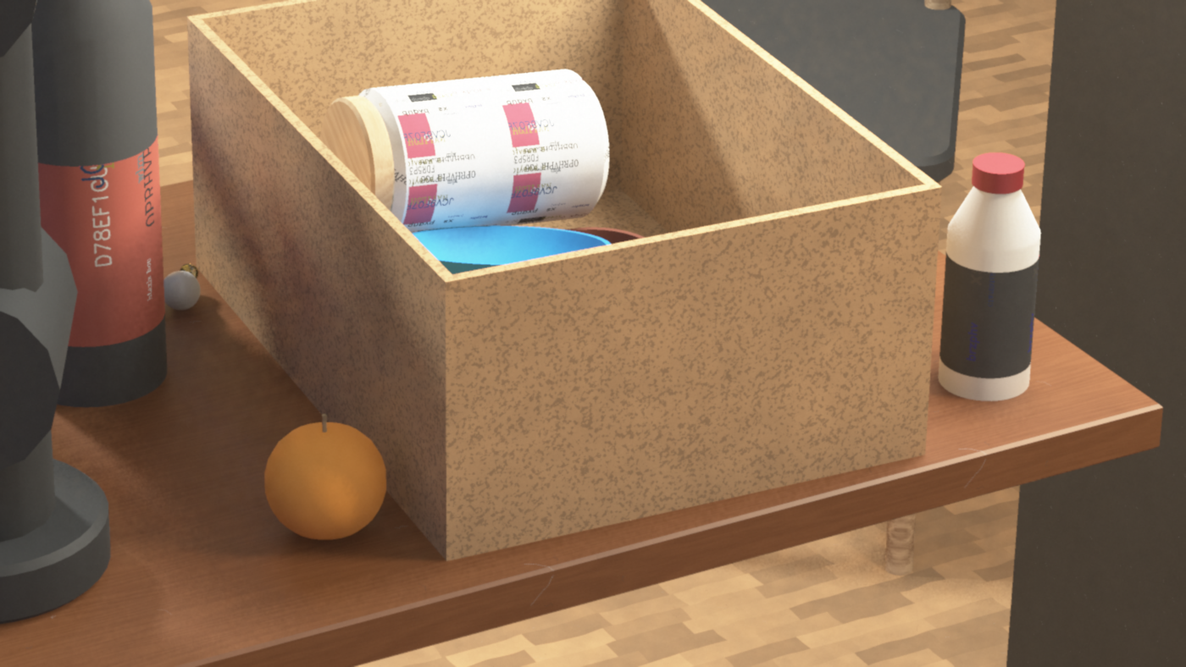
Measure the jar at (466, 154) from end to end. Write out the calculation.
Physical size ~ 15.7 cm
Edge pixels: (346, 166), (607, 140)
Apparent size = sqrt((607 - 346)**2 + (166 - 140)**2) = 262 px
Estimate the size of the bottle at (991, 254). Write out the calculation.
Physical size ~ 14.9 cm
Edge pixels: (982, 399), (999, 152)
Apparent size = sqrt((999 - 982)**2 + (399 - 152)**2) = 248 px
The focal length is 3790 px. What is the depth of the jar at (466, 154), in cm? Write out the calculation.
Depth = focal length * physical size / apparent size = 3790 * 15.7 / 262 = 227.1 cm
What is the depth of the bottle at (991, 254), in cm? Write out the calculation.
Depth = focal length * physical size / apparent size = 3790 * 14.9 / 248 = 227.7 cm
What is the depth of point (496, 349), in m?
2.023
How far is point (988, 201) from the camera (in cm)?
220.0
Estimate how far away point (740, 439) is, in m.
2.121
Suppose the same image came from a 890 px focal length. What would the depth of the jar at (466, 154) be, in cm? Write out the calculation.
Depth = focal length * physical size / apparent size = 890 * 15.7 / 262 = 53.3 cm
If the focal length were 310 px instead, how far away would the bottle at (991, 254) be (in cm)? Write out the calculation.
Depth = focal length * physical size / apparent size = 310 * 14.9 / 248 = 18.6 cm
